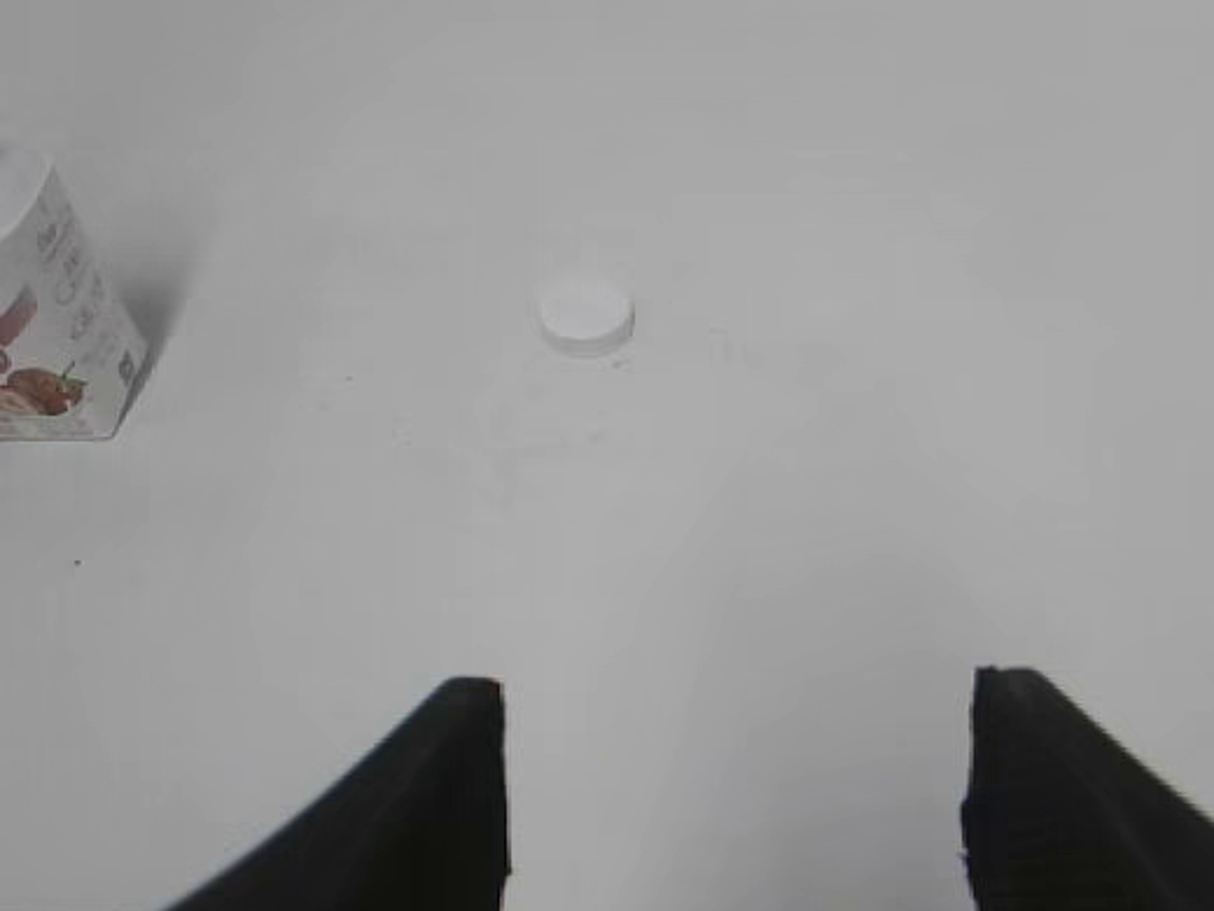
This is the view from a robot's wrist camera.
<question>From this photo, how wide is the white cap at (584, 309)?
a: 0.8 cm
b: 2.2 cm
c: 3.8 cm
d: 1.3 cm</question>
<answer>c</answer>
